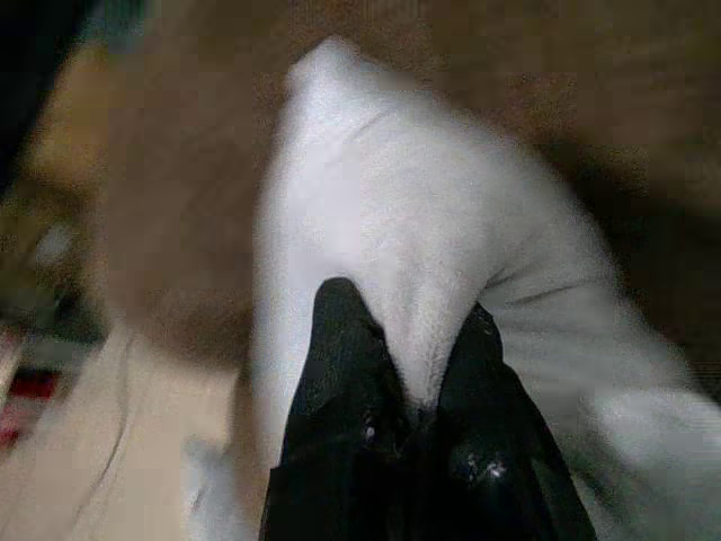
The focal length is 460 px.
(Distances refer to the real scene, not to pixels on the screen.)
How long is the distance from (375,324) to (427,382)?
1.2 cm

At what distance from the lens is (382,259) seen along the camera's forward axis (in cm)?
7.6

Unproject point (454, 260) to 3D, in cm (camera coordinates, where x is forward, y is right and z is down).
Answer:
(7.2, 1.5, -0.1)

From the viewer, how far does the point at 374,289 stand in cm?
7.3

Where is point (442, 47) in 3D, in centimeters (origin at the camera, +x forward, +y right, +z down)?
(33.8, 6.0, -16.2)

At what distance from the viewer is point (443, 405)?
6.0cm

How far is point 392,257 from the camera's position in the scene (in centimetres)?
7.4

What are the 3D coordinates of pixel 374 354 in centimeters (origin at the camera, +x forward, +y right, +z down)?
(6.4, 0.2, 1.2)

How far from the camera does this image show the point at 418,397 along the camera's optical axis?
0.203 ft

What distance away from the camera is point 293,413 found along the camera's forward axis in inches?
2.46

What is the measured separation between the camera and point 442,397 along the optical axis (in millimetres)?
61

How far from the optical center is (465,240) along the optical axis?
2.98 inches

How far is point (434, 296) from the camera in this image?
6.8 cm
